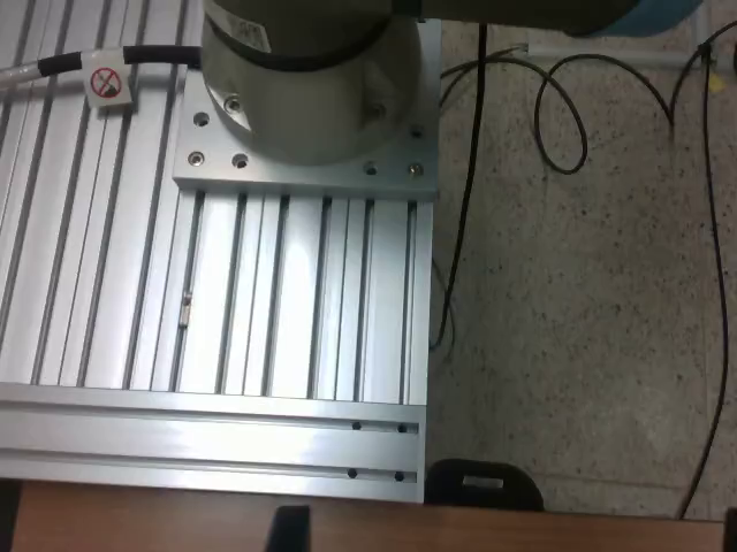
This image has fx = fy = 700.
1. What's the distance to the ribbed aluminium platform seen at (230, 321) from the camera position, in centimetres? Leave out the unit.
47.9
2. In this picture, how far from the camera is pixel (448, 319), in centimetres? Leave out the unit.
128.9
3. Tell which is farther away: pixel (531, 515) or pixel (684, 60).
pixel (684, 60)
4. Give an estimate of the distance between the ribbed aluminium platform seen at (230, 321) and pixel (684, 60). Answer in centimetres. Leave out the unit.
128.5
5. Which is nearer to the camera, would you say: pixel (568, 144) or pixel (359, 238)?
pixel (359, 238)
